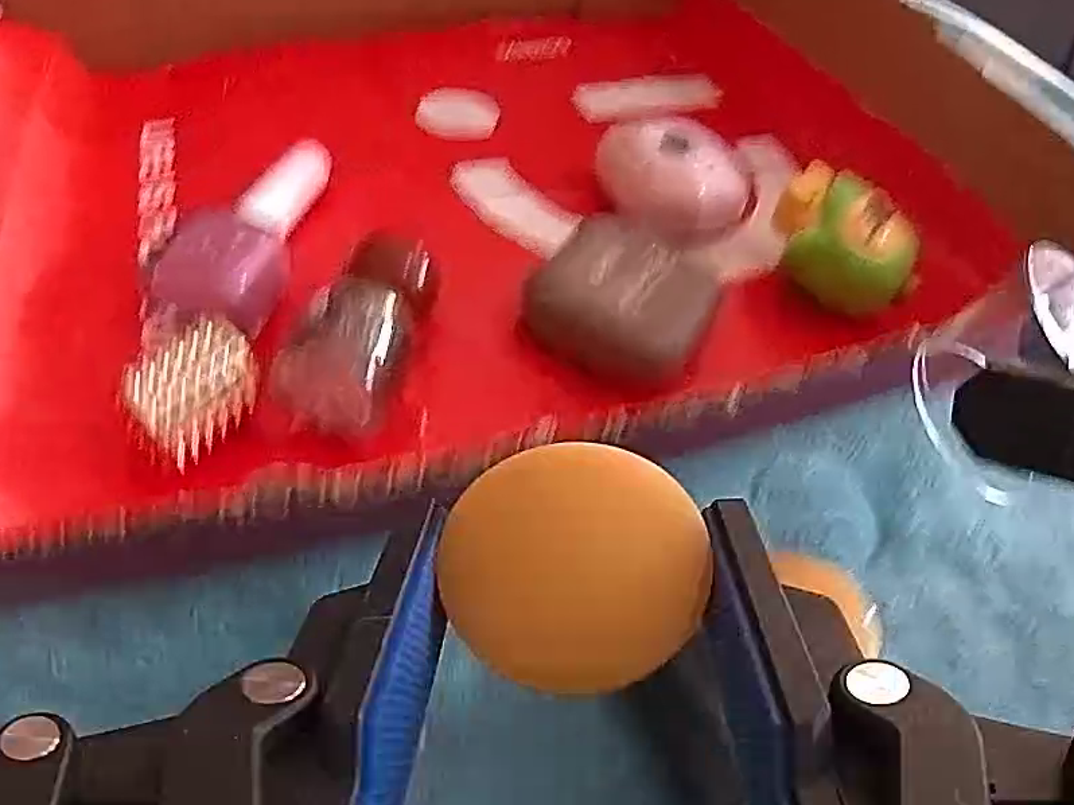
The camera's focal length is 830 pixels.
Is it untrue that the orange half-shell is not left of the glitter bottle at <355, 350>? no
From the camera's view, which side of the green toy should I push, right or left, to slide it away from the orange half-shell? left
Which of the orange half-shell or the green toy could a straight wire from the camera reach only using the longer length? the green toy
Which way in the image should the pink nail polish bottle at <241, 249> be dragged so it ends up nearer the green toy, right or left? right
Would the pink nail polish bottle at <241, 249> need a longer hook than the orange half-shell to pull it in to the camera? yes
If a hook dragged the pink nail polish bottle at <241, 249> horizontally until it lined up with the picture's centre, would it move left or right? right
